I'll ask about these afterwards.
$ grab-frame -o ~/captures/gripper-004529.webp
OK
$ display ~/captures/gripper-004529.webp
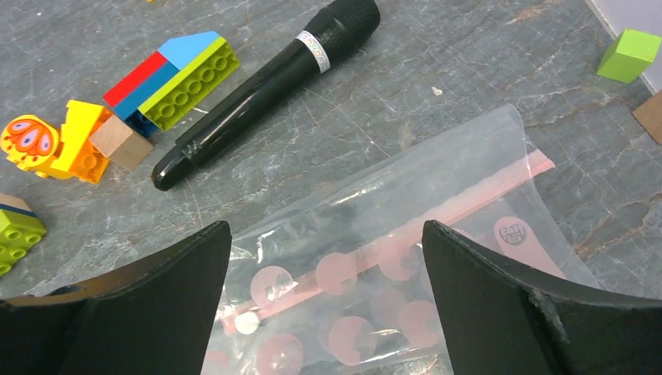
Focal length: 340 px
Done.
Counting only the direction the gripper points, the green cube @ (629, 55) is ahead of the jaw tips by 15 cm.
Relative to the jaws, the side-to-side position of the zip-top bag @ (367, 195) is 3 cm to the right.
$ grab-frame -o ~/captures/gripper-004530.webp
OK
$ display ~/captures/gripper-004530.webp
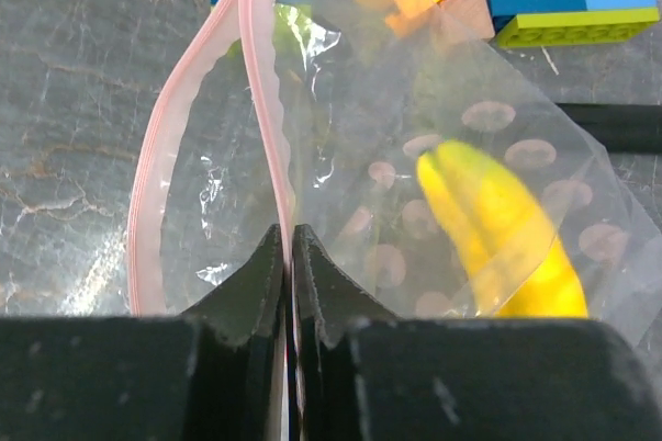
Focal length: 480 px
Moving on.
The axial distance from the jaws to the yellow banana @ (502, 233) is 8 cm.
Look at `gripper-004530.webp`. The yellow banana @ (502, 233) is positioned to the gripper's right.
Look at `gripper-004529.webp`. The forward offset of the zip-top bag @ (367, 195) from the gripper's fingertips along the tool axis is 8 cm.
